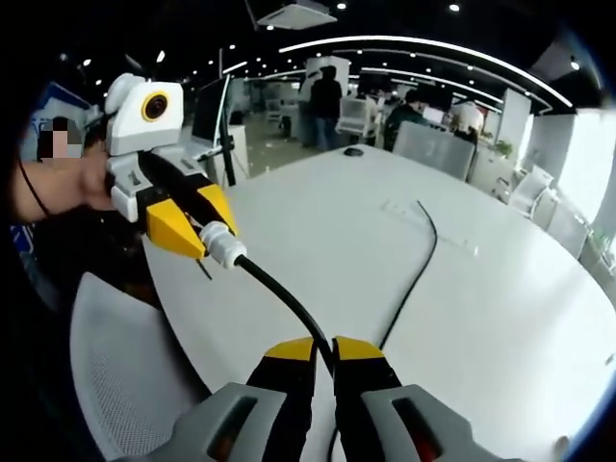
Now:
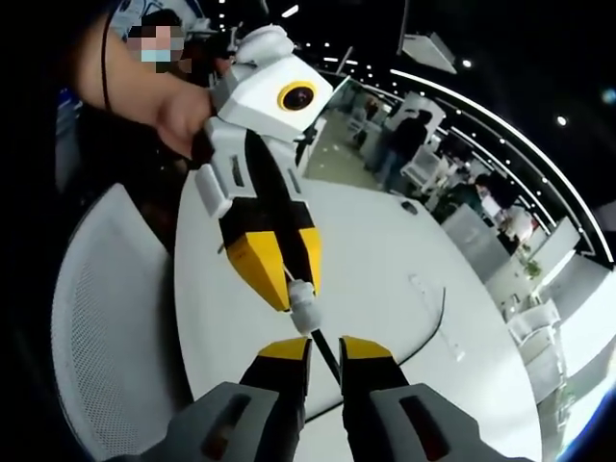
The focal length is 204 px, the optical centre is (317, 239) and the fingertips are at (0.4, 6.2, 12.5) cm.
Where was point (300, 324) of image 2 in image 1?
[219, 257]
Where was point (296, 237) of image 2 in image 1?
[197, 196]
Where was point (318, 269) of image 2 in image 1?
[227, 212]
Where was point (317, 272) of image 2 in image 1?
[227, 215]
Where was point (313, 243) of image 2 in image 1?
[215, 195]
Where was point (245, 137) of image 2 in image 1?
[138, 157]
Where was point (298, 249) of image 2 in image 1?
[202, 204]
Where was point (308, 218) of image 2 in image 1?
[206, 181]
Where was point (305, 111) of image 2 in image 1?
[168, 112]
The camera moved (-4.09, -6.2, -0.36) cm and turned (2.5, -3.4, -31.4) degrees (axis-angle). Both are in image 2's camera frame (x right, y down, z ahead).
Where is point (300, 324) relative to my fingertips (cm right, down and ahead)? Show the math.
Match in image 1: (219, 257)
Lens distortion: too large to triangulate
Depth ≈ 11.3 cm
Right of the camera ≈ -1.0 cm
Down from the camera ≈ 5.0 cm
From the fingertips = (right, down, depth) − fingertips = (-1.0, 5.0, 11.3) − (0.4, 6.2, 12.5) = (-1.4, -1.2, -1.2) cm
Would the fingertips close on that exact spot? maybe
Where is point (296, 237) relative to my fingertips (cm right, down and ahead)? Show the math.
Match in image 1: (197, 196)
Lens distortion: too large to triangulate
Depth ≈ 13.3 cm
Right of the camera = (x − centre x) × depth ÷ focal length = (296 − 317) × 13.3 ÷ 204 = -1.4 cm
Down from the camera = (y − centre y) × depth ÷ focal length = (237 − 239) × 13.3 ÷ 204 = -0.1 cm
From the fingertips = (right, down, depth) − fingertips = (-1.4, -0.1, 13.3) − (0.4, 6.2, 12.5) = (-1.8, -6.3, 0.8) cm
Would the fingertips close on that exact spot? no
